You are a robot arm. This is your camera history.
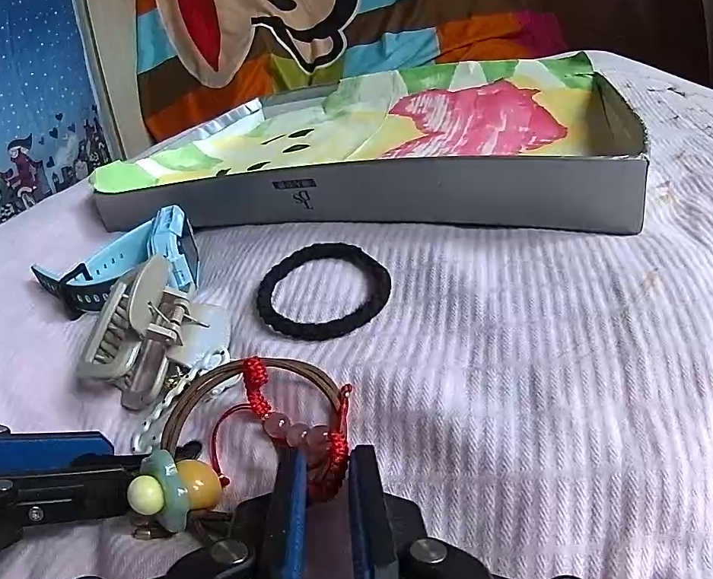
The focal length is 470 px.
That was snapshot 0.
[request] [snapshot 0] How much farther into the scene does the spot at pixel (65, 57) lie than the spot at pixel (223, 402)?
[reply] 31.5in
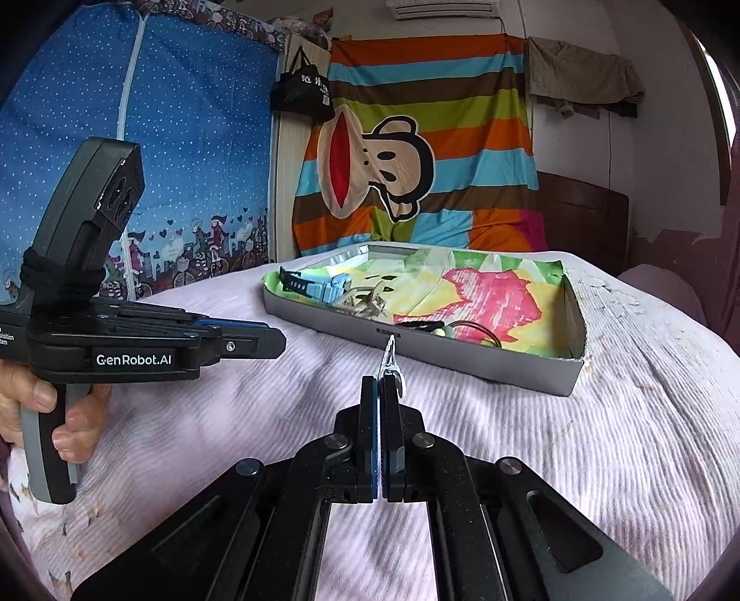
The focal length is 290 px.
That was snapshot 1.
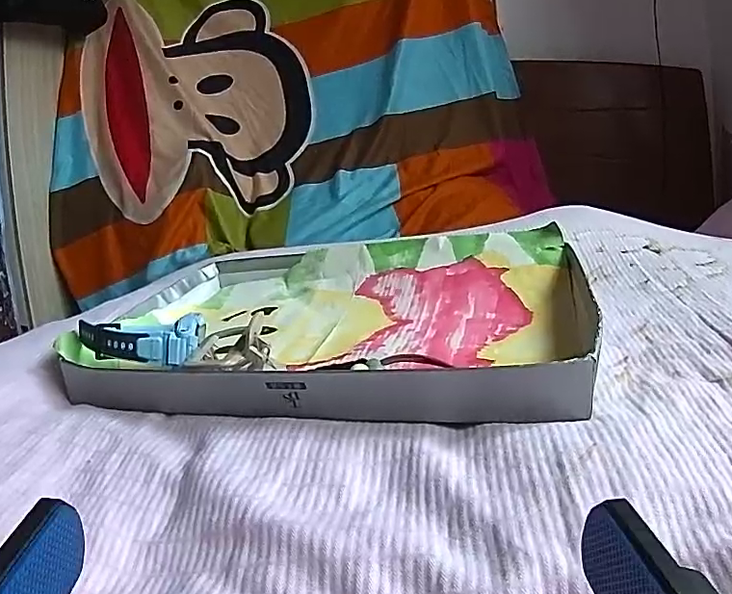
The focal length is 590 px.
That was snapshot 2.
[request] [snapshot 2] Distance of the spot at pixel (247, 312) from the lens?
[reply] 20.6in
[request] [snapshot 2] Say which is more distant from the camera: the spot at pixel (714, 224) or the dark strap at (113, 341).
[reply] the spot at pixel (714, 224)
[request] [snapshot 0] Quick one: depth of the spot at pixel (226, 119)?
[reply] 17.4in
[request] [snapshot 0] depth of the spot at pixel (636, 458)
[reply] 3.9in
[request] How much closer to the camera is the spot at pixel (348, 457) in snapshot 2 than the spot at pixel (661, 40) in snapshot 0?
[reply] 35.5in
